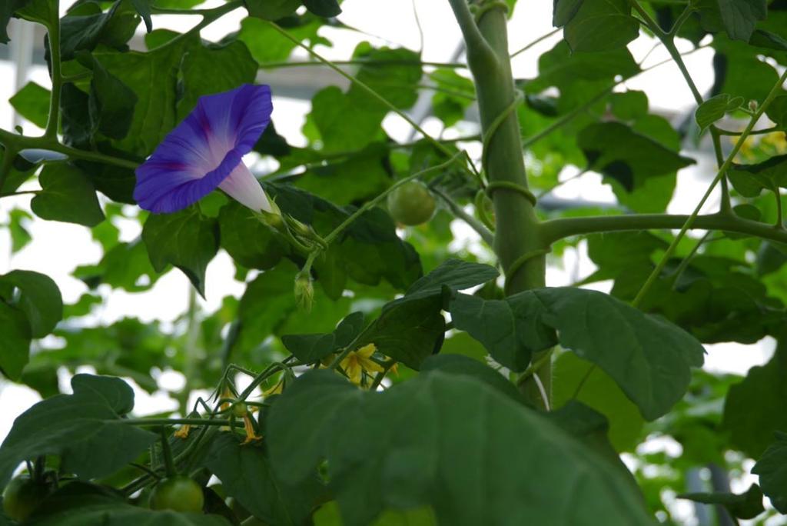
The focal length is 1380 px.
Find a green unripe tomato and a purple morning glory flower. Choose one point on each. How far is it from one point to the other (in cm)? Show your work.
Green unripe tomato: pixel (177, 495), depth ≈ 55.3 cm
Purple morning glory flower: pixel (207, 154), depth ≈ 61.5 cm
Gap in the image plane ≈ 14.2 cm
Depth gap = 61.5 − 55.3 = 6.2 cm
Straight-line distance = √(gap in the image plane² + depth gap²) = √(14.2² + 6.2²) = 15.5 cm
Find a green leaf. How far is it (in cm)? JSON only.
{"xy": [590, 337], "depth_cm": 52.8}
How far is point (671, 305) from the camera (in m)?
0.819
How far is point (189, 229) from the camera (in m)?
0.738
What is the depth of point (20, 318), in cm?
71.4
